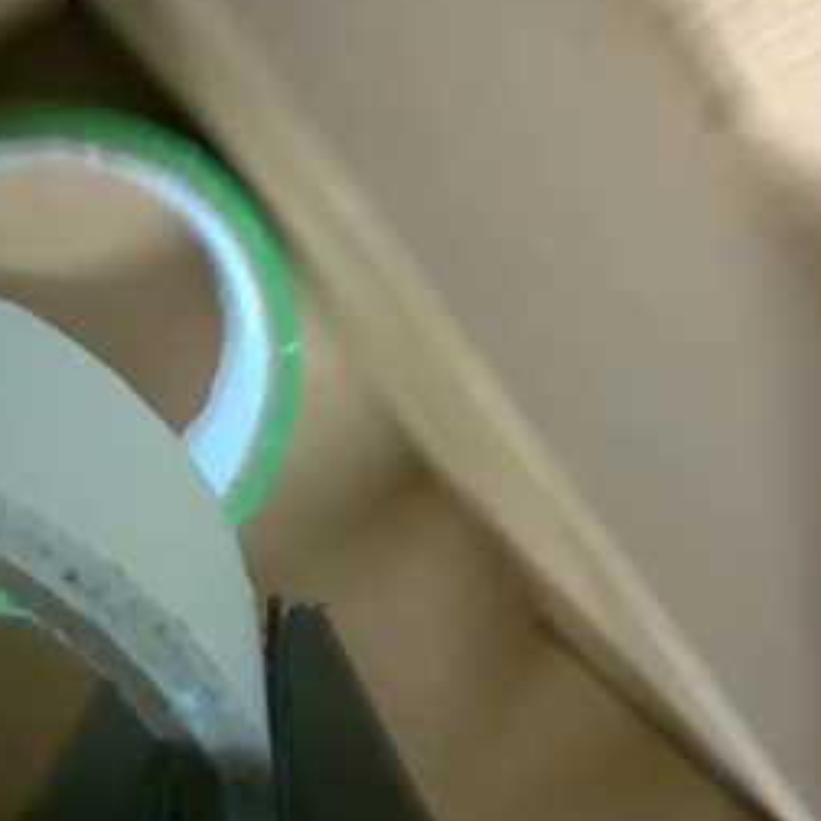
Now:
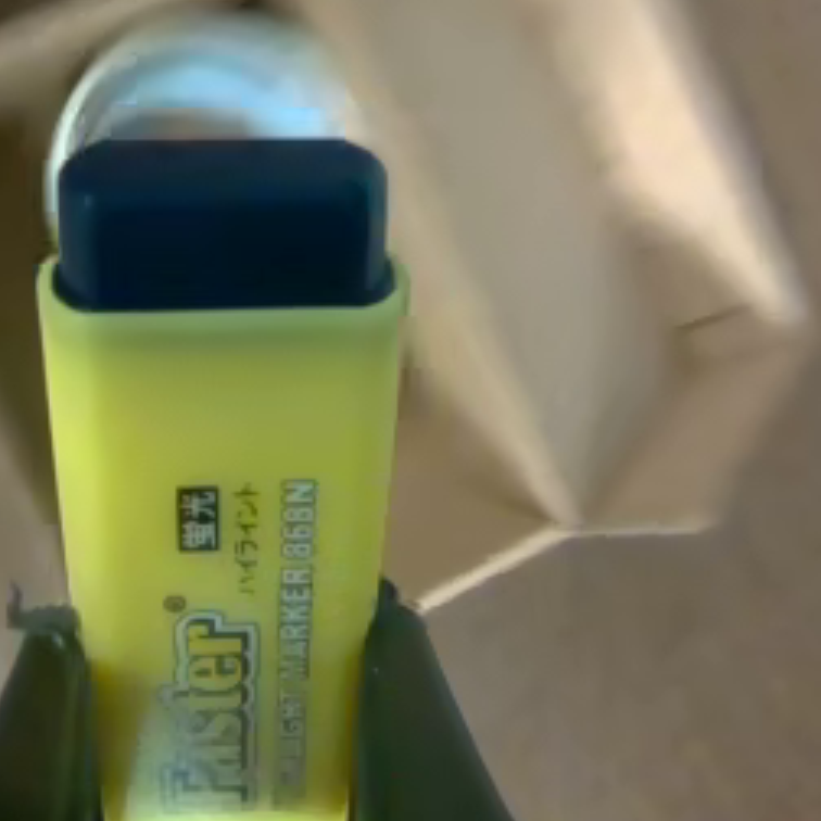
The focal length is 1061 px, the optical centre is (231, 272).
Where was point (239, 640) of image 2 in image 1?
moved
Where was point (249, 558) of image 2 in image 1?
moved
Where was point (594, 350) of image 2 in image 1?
[801, 466]
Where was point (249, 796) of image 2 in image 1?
out of view
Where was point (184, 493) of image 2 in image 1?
moved
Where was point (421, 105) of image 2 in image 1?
[450, 138]
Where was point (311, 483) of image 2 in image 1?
moved
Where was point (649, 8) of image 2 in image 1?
out of view
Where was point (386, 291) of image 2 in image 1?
moved
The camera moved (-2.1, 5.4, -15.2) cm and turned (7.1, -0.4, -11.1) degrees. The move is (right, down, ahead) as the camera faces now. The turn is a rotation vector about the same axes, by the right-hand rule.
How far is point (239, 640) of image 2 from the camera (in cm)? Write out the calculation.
In image 1: it moved, so can't triangulate
Estimated depth ~ 8.4 cm
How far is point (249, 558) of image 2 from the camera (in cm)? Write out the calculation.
In image 1: it moved, so can't triangulate
Estimated depth ~ 8.1 cm
